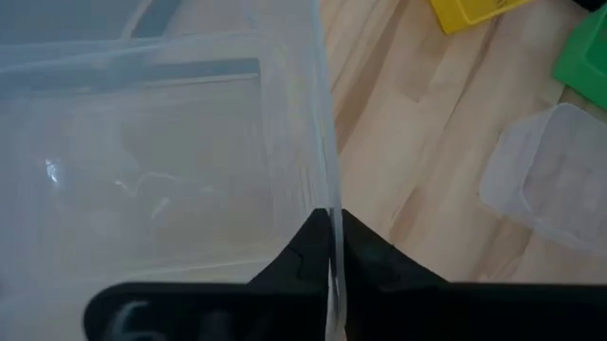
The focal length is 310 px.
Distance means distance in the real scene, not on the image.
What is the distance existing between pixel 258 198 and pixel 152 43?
0.229 metres

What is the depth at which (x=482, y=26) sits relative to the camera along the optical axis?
440mm

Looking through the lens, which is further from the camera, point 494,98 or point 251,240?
point 494,98

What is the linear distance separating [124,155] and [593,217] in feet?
2.117

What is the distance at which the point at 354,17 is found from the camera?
0.413 m

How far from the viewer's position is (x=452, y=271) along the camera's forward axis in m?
0.412

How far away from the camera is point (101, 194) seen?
345 millimetres

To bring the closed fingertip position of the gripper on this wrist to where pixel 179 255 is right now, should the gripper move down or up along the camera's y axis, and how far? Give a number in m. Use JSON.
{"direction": "down", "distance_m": 0.078}

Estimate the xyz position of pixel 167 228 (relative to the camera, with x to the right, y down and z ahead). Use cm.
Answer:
(-16.3, 6.5, 36.1)

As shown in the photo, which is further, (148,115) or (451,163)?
(451,163)

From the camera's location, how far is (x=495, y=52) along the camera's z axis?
1.444 feet

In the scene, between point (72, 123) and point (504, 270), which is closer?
point (72, 123)

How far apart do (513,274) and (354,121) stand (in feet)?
1.011

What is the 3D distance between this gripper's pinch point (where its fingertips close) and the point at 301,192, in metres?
0.280

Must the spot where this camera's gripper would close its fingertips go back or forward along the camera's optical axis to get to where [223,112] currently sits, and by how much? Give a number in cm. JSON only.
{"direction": "forward", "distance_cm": 26.9}

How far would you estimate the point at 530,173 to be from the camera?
1.432 ft

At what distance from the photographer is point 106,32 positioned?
36.2 cm

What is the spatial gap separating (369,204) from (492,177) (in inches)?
7.27

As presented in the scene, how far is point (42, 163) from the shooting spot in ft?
1.080

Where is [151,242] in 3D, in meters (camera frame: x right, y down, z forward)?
(-0.179, 0.081, 0.355)

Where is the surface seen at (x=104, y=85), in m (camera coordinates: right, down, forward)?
(-0.233, -0.102, 0.353)

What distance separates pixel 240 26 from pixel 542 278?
1.761ft

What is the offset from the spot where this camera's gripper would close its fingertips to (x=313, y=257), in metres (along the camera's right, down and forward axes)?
(-0.008, 0.000, -0.039)

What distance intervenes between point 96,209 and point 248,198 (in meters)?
0.168

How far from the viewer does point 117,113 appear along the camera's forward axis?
0.356 metres
